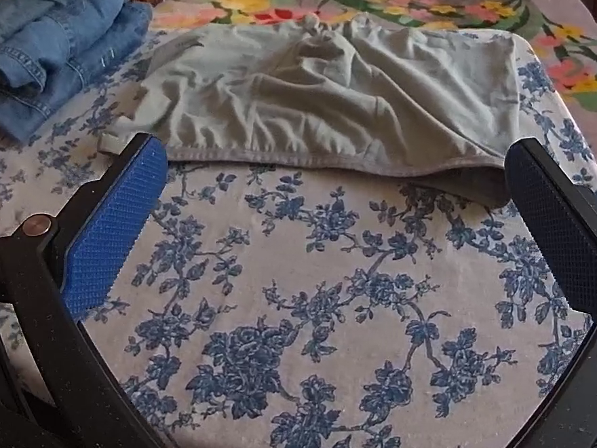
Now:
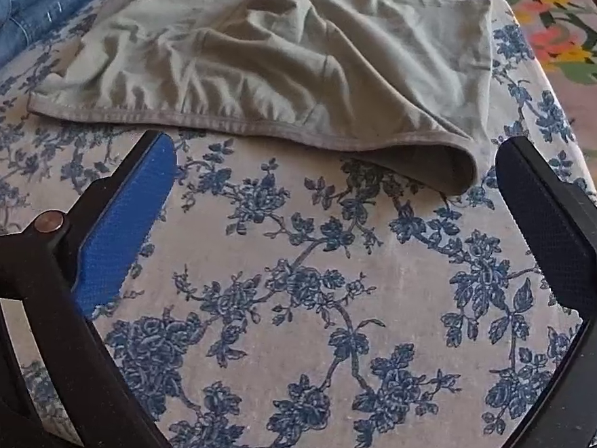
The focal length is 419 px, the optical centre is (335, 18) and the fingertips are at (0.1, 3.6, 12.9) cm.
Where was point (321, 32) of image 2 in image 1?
[368, 76]
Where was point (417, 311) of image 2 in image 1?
[475, 302]
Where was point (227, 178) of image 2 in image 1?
[301, 205]
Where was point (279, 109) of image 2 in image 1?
[341, 144]
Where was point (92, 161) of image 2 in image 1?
[169, 196]
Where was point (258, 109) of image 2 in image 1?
[322, 145]
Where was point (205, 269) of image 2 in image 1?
[292, 281]
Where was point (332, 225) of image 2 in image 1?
[398, 238]
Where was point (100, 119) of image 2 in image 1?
[172, 157]
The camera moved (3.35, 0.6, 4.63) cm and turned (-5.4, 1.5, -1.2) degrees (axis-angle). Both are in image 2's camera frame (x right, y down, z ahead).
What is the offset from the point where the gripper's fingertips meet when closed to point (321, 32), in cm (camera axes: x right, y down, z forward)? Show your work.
Same point in image 1: (368, 76)
Lens distortion: small
Without the rotation = (368, 76) rotated by (5.4, -1.5, 1.2) degrees = (356, 37)
Disparity in x = 356 - 321 = 35 px
Pixels from centre = 356 - 335 = 21 px
Depth = (focal length * move right - pixels from centre * move ahead) / disparity = (419 * 3.35 - 21 * 4.63) / 35 = (1403.65 - 97.23) / 35 = 1306.42 / 35 = 37.3 cm
Right of the camera = (x - centre x) * depth / focal length = (321 - 335) * 37.3 / 419 = -1.2 cm
Down from the camera = (y - centre y) * depth / focal length = (32 - 18) * 37.3 / 419 = 1.2 cm
Offset = (right, down, depth) - fingertips = (-1.2, 1.2, 37.3) - (0.1, 3.6, 12.9) = (-1.3, -2.4, 24.4) cm
Would the fingertips close on that exact spot? no
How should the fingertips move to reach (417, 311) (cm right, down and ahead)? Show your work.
Same point in image 1: (475, 302)
Lens distortion: too large to triangulate
Depth ~ 16.3 cm
Right of the camera ~ 4.0 cm
Down from the camera ~ 14.2 cm
Offset = (right, down, depth) - fingertips = (4.0, 14.2, 16.3) - (0.1, 3.6, 12.9) = (3.9, 10.6, 3.4) cm
Would the fingertips close on that exact spot? no
